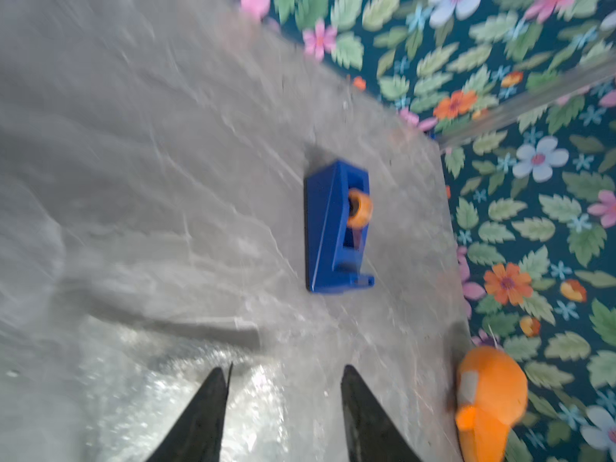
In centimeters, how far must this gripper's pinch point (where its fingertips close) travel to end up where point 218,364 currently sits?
17.7

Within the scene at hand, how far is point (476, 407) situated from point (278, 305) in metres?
0.438

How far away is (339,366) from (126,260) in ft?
0.888

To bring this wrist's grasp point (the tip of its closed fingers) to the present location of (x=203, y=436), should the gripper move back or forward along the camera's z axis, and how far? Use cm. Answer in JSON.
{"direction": "back", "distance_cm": 2.7}

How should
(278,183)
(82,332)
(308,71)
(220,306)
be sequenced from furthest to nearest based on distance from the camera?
(308,71), (278,183), (220,306), (82,332)

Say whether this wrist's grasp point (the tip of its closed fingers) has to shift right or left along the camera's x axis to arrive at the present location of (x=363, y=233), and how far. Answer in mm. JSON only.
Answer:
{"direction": "right", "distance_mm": 74}

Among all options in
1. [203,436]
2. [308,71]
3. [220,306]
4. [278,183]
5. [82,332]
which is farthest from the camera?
[308,71]

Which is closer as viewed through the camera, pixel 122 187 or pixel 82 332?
pixel 82 332

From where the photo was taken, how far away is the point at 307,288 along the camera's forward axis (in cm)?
32.8

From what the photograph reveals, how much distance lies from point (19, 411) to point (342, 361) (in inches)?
11.85

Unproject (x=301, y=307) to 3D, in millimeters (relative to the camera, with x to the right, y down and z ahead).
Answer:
(-10, 88, 315)

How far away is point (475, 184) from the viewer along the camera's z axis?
2.287 ft

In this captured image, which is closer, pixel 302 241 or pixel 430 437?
pixel 302 241

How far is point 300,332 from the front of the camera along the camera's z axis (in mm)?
307

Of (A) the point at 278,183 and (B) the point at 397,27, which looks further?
(B) the point at 397,27

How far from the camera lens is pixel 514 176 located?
64.2 centimetres

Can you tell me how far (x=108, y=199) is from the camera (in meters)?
0.208

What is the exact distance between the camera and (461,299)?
625 millimetres

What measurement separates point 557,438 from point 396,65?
2.606 feet

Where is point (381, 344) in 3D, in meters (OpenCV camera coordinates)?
(0.110, 0.162, 0.401)

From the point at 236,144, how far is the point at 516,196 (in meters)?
0.667

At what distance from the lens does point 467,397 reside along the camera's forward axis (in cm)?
49.2

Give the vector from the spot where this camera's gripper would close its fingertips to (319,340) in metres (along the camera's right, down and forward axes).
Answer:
(0.019, 0.078, 0.228)

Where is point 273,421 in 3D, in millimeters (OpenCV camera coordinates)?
(-36, 182, 262)

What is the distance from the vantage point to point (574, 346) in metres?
0.560

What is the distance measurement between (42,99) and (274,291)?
0.854 ft

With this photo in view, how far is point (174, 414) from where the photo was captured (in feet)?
0.684
